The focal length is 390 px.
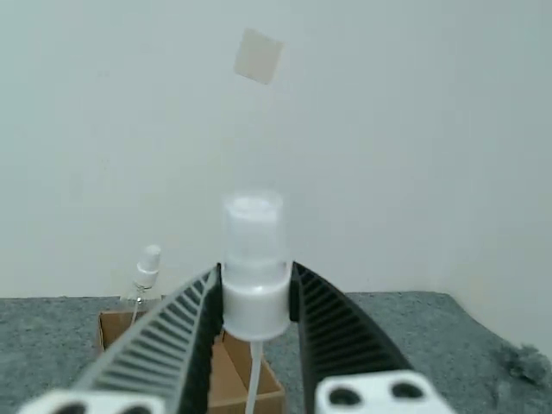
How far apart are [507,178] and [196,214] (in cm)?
62.5

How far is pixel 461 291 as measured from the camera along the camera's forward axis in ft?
2.685

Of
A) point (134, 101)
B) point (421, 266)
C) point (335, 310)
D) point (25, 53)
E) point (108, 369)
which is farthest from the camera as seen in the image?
point (421, 266)

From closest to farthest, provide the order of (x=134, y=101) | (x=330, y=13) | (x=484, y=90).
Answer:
(x=134, y=101) → (x=330, y=13) → (x=484, y=90)

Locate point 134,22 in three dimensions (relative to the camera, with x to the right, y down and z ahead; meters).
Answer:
(-0.160, -0.211, 0.445)

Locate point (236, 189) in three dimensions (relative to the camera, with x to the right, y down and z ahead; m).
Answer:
(-0.056, -0.028, 0.574)

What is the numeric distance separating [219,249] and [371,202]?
285 millimetres

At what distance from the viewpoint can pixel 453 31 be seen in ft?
2.076

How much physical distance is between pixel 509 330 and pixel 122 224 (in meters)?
0.697

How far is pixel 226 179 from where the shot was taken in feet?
1.842

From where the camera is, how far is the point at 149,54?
0.463 meters

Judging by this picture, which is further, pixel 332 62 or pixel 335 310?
pixel 332 62

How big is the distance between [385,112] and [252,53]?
24.8 cm

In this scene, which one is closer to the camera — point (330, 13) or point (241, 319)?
point (241, 319)

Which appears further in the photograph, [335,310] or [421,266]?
[421,266]

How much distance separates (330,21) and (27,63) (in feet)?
1.245

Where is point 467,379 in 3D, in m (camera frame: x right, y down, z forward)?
(0.280, 0.248, 0.566)

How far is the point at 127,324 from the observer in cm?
42.8

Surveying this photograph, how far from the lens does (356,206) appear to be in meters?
0.683

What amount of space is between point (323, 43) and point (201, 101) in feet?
0.633

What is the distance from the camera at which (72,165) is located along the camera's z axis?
1.543ft

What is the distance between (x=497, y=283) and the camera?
0.750m

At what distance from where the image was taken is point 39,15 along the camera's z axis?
40.7 centimetres
